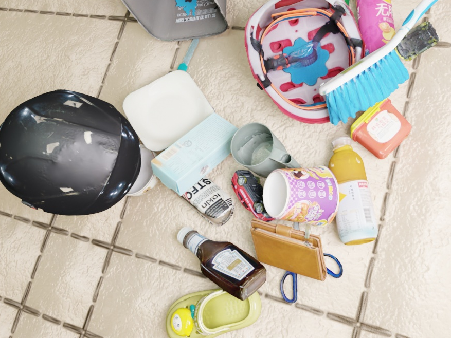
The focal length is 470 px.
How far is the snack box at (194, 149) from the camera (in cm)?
92.3
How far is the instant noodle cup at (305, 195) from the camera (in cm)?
81.9
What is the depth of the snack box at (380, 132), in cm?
83.9
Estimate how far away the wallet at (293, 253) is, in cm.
80.7
